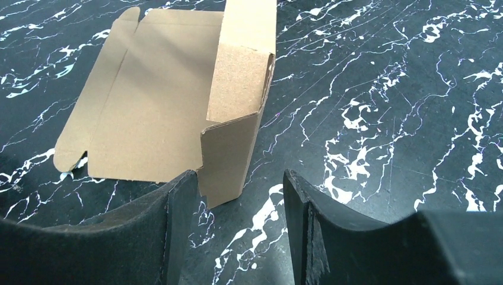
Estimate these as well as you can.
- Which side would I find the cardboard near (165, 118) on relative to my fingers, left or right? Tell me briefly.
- My answer: left.
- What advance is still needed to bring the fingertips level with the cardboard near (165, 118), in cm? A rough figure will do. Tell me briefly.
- Looks like 12 centimeters.
